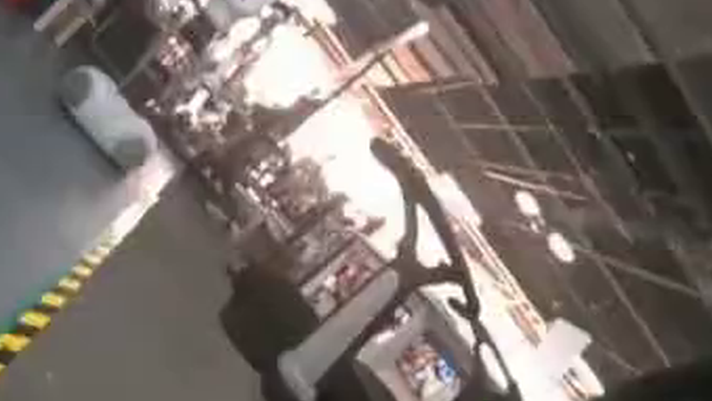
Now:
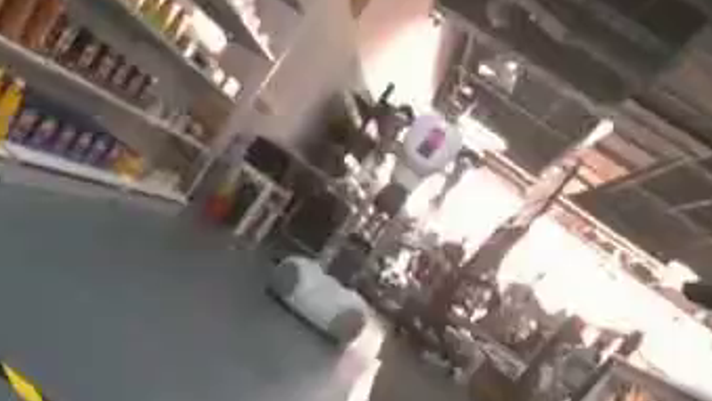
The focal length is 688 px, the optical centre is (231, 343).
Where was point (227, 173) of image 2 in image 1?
out of view
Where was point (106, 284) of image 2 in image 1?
out of view
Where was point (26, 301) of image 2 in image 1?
out of view
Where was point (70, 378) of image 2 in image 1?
out of view
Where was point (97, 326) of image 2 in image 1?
out of view
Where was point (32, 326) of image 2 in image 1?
out of view
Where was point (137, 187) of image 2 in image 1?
out of view
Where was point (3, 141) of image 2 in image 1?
out of view
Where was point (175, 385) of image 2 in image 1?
out of view
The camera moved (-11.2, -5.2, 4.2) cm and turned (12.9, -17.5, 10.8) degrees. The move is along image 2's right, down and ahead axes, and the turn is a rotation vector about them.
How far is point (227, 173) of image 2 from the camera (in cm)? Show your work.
Same point in image 1: out of view, so can't triangulate
Depth: about 414.8 cm
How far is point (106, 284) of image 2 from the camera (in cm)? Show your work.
Same point in image 1: out of view, so can't triangulate
Depth: about 195.4 cm
